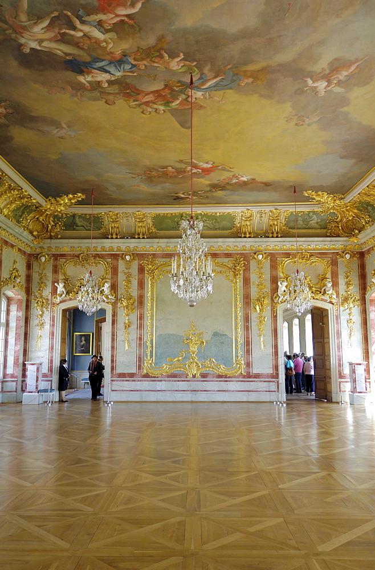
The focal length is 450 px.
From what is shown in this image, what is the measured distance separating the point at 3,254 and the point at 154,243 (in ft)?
14.6

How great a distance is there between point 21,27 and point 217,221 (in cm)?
916

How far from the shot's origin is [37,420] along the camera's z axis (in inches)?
391

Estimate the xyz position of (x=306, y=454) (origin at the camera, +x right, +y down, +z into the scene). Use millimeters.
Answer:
(1746, 2472, 6648)

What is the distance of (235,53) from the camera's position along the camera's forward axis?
636cm

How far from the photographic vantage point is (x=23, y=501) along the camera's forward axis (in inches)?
178

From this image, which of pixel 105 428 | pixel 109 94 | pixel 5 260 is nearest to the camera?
pixel 109 94

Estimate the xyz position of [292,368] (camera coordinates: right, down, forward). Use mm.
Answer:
(3839, 3048, 16594)

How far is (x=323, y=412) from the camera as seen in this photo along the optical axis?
1140 centimetres

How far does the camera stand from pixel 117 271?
1440 centimetres

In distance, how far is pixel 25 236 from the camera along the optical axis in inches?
535

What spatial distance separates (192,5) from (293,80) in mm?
2230

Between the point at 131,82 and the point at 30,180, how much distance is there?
5.28 m

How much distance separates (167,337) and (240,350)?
2.29m

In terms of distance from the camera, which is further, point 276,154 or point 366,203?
point 366,203

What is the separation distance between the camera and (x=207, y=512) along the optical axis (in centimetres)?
424

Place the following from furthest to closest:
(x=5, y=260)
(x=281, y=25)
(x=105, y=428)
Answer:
(x=5, y=260) → (x=105, y=428) → (x=281, y=25)

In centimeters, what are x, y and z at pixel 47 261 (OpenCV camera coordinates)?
(-447, -73, 1447)

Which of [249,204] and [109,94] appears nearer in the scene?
[109,94]

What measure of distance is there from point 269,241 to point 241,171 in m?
3.94

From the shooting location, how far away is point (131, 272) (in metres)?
14.4

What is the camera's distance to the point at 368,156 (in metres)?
9.93

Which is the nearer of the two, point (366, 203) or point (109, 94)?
point (109, 94)
